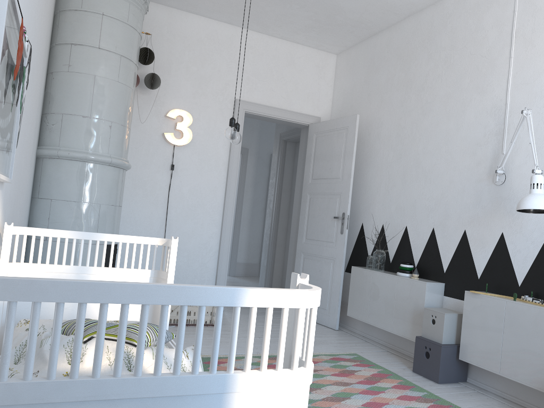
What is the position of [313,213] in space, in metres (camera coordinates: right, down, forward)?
(0.44, 0.06, 4.92)

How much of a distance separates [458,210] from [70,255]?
9.66 feet

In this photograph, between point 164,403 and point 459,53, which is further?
point 459,53

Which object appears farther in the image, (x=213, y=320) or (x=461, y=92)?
(x=213, y=320)

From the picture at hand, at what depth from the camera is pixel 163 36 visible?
4555 millimetres

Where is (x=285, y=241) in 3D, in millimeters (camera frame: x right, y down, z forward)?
(181, 449, 6301)

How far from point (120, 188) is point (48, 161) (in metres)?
0.58

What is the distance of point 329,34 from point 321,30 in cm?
11

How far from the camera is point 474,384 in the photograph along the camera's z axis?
3.14 m

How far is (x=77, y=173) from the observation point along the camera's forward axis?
362cm

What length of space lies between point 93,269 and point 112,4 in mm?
2591

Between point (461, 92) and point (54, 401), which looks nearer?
point (54, 401)

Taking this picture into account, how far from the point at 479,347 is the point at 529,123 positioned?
1.46 meters

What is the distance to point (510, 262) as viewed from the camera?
3.04m

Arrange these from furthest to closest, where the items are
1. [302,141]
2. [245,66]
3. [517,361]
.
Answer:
1. [302,141]
2. [245,66]
3. [517,361]

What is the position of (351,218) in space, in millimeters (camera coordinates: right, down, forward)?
(802, 108, 4728)

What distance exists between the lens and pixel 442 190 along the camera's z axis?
3655 mm

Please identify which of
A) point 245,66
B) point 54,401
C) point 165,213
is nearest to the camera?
point 54,401

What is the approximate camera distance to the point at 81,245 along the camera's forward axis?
1.98 metres

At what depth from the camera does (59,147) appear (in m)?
3.60

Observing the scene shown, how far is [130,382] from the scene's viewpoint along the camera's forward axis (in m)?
0.73

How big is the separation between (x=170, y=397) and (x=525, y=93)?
3.13 m

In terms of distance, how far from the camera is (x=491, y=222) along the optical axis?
3.21 m
